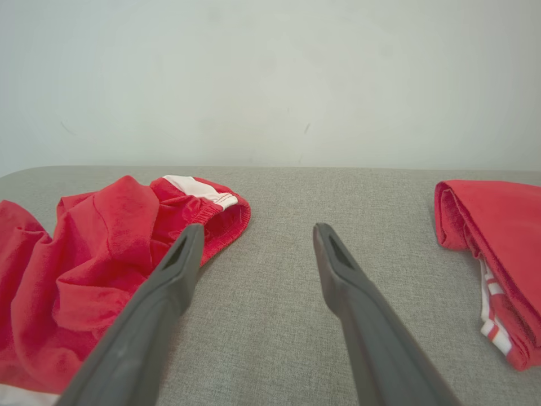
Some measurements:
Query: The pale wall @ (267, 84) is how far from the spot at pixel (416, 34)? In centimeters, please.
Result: 22.4
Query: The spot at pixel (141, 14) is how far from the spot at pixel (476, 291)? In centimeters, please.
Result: 56.7
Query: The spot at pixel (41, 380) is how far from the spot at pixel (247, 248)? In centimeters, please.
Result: 16.2
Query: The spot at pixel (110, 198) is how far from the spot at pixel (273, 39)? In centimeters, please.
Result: 34.8
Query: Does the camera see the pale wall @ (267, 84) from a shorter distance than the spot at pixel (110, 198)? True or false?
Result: False.
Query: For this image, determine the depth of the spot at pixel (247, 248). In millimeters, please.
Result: 253
